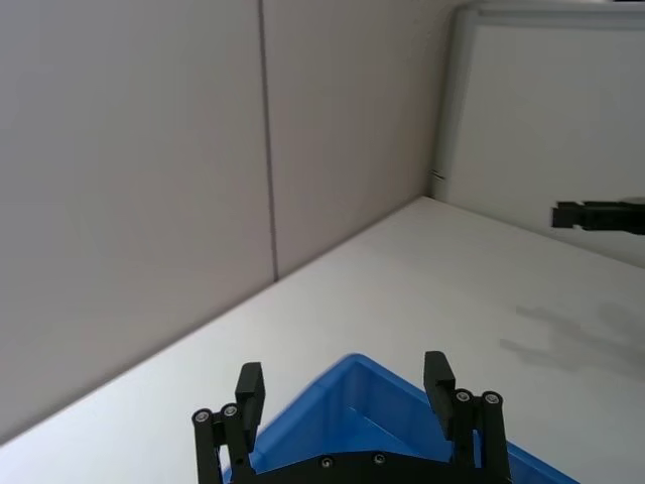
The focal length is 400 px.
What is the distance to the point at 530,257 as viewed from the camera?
65.1 cm

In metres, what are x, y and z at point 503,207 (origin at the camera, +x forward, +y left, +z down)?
(0.745, -0.337, -0.054)

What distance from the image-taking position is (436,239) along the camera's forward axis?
69.7 cm

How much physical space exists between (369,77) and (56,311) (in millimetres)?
487

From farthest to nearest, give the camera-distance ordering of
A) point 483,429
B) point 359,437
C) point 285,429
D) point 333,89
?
1. point 333,89
2. point 359,437
3. point 285,429
4. point 483,429

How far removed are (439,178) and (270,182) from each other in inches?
16.92

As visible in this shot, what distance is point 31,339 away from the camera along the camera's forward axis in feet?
1.14

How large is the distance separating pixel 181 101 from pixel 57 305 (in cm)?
21.9

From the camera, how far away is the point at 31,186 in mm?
309

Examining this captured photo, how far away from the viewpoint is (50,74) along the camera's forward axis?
29.4 cm

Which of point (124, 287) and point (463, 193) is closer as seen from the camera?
point (124, 287)

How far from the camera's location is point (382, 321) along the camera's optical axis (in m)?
0.52

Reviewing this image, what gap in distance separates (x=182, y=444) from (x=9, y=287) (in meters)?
0.20

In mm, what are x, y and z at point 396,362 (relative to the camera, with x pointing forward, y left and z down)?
(455, -83, 145)

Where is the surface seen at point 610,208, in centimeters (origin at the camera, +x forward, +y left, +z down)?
(35.2, -25.5, -2.5)

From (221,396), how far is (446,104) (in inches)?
25.24

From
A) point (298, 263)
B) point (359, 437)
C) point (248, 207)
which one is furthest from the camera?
point (298, 263)

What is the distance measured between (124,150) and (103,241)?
0.09 m

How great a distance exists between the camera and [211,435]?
0.15m

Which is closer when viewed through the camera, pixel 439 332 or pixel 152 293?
pixel 152 293

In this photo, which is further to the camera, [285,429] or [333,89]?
[333,89]

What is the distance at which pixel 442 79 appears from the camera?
29.39 inches

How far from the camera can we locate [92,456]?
0.35m
